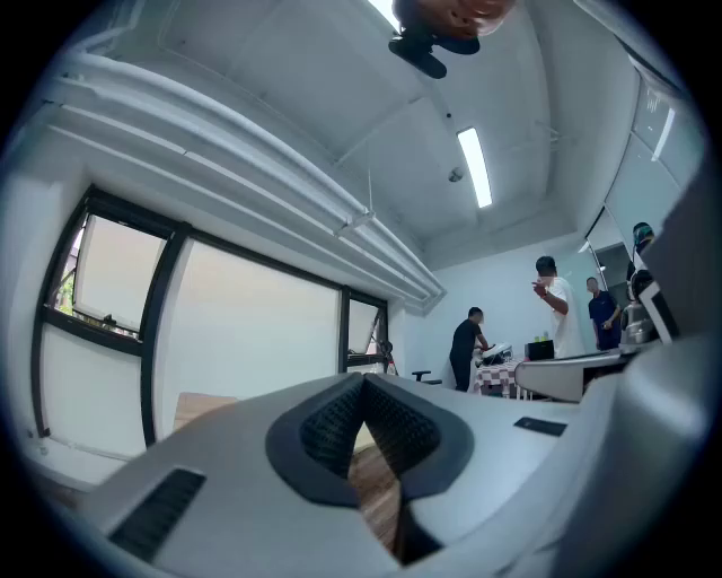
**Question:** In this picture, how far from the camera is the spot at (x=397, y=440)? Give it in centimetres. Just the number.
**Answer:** 6.8

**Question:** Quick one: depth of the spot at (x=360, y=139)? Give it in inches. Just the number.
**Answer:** 61.6

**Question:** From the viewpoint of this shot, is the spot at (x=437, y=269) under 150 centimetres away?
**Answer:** no

